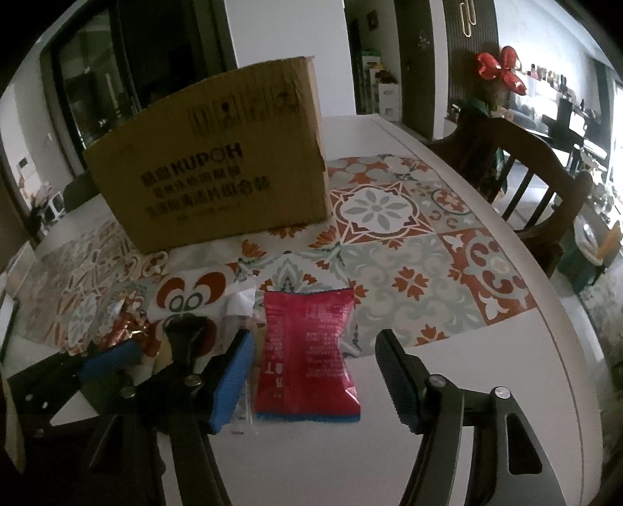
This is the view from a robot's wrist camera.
Input: I need to know which is nearer the camera, point <352, 317> or point <228, 192>.
Output: Looks like point <352, 317>.
Input: Give the 3D distance separating point <352, 317> and point <388, 126>.
Output: Around 0.455 metres.
Input: Judging by depth only, is point <388, 126> nearer to the viewer than point <341, 371>?
Output: no
Input: Point <228, 192> from point <310, 253>, distance?
Output: That's roughly 0.089 metres.
Input: What distance separates point <310, 253> from the camera?
Output: About 0.201 metres from the camera.
Input: Distance, point <201, 308> to point <341, 371>?
Output: They're about 0.123 metres apart.
Input: How much distance separates the camera from point <201, 308>?
Output: Around 0.177 metres.
